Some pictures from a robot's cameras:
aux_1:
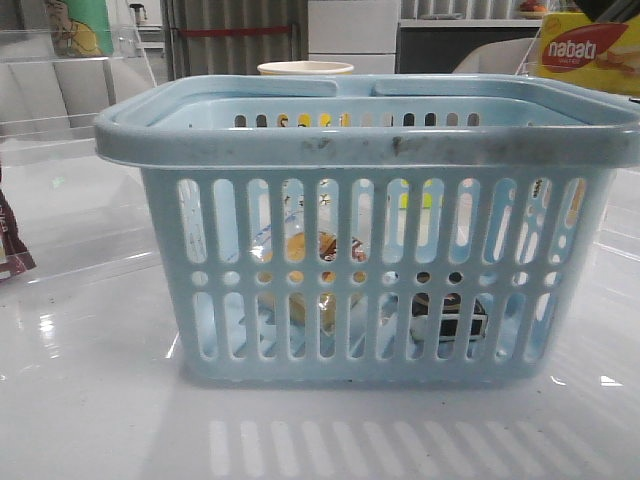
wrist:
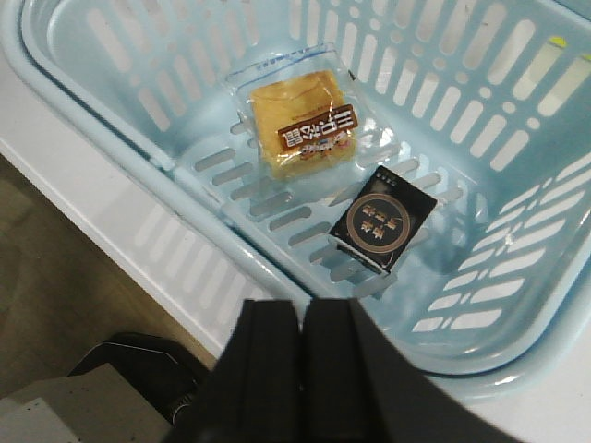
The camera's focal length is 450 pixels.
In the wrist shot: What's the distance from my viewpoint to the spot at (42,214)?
Around 1207 millimeters.

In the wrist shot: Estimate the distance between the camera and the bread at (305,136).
Its depth is about 357 millimeters.

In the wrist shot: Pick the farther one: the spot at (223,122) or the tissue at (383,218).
Probably the spot at (223,122).

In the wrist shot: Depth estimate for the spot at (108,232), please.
The spot at (108,232) sits about 395 millimeters away.

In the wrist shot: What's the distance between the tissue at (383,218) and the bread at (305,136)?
Just about 89 millimeters.

